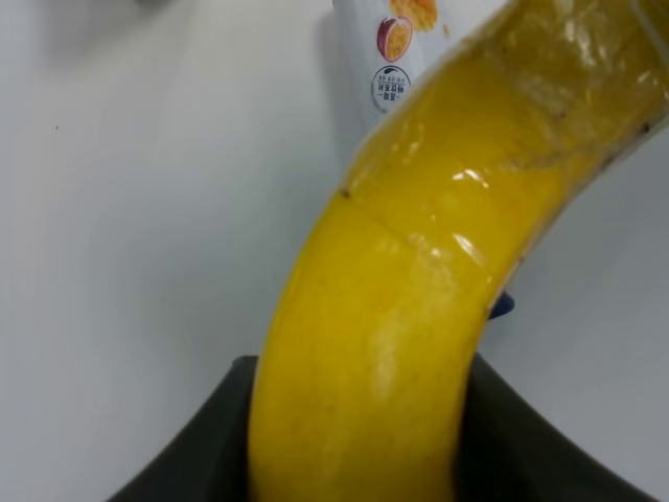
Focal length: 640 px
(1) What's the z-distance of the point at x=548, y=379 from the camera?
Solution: 31.1 centimeters.
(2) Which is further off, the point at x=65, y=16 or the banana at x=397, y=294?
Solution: The point at x=65, y=16.
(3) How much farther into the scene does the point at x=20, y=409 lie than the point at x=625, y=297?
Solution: 7.7 centimeters.
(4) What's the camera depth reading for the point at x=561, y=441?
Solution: 8.6 centimeters.
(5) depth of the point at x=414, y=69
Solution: 27.5 centimeters.
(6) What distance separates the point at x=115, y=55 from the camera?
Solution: 35.8 centimeters.
